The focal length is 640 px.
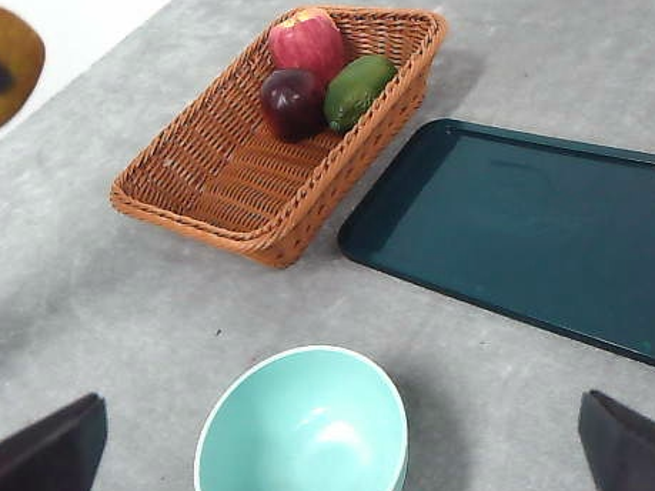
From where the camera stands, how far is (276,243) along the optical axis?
45.5 centimetres

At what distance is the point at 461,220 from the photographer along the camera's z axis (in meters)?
0.478

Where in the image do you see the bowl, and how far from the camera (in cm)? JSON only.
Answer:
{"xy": [300, 453], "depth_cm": 38.6}

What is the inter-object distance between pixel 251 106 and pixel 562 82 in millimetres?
284

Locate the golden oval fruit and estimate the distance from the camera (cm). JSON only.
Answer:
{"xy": [10, 37], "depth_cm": 31.4}

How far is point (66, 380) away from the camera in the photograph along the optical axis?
0.500 metres

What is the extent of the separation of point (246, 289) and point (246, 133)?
0.603ft

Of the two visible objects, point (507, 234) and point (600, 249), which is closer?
point (600, 249)

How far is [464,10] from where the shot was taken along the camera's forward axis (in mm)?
676

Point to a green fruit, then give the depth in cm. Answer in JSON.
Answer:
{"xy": [360, 89], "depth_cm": 53.7}

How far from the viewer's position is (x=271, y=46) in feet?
2.005

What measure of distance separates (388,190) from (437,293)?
11.4cm

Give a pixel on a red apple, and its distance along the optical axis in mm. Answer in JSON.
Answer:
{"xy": [306, 37], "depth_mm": 587}

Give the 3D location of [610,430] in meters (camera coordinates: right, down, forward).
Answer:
(0.048, 0.031, 0.107)

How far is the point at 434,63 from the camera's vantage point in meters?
0.628

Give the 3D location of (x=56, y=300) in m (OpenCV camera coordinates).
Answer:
(-0.236, 0.048, 0.567)

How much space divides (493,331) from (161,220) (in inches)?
10.18

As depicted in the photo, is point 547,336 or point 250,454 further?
point 547,336

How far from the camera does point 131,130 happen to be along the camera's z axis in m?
0.720

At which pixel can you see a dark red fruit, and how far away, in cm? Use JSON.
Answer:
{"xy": [291, 102], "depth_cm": 55.6}

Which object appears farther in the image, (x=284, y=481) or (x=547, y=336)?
(x=547, y=336)

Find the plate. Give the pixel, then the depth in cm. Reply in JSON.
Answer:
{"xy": [560, 239], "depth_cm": 44.0}

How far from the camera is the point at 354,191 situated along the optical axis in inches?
21.30
